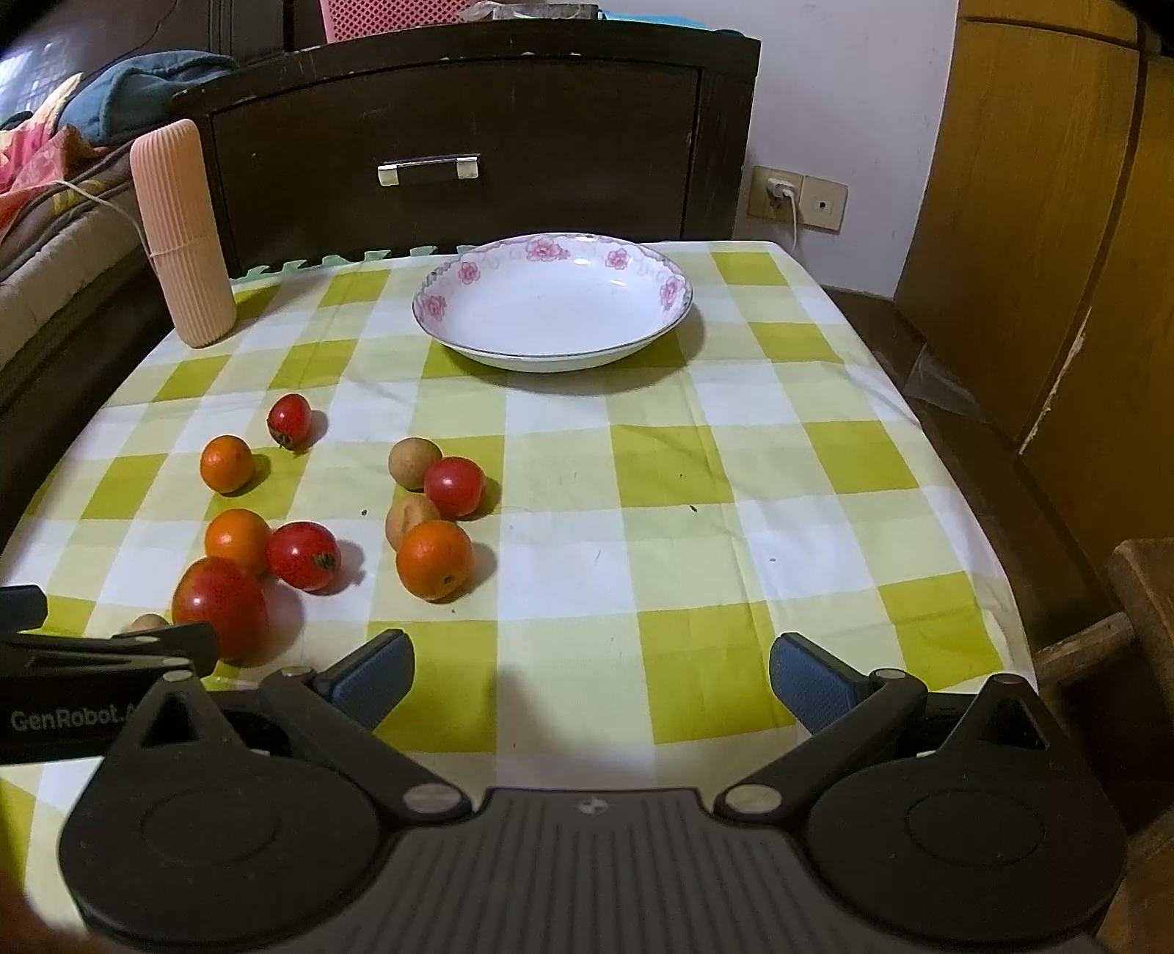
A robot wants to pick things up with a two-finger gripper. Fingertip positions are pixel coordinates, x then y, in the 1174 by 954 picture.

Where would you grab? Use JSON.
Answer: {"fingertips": [[266, 454], [325, 416]]}

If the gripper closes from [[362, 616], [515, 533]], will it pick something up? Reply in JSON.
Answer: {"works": true}

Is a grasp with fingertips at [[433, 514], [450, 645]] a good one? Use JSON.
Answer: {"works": false, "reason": "blocked"}

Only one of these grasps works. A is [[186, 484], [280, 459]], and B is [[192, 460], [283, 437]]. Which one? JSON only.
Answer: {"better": "A", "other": "slips"}

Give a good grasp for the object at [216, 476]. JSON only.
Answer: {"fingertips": [[205, 520], [258, 435]]}

